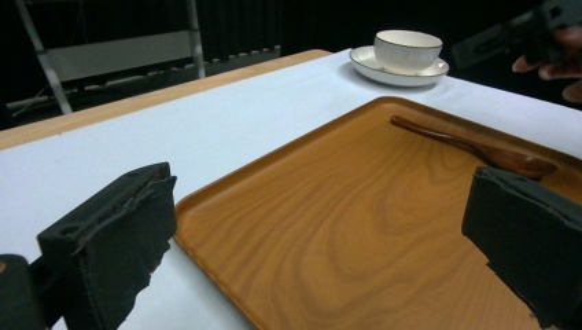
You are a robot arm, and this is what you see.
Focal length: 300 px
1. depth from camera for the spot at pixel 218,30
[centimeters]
240.0 centimeters
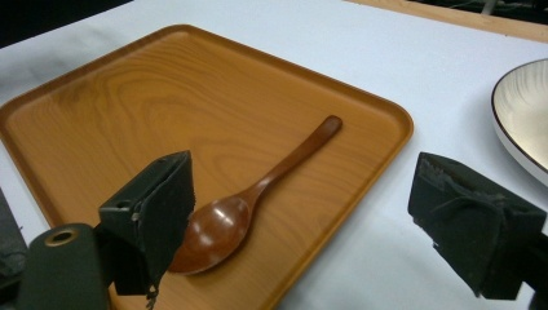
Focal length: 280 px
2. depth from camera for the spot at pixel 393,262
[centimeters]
17.6 centimeters
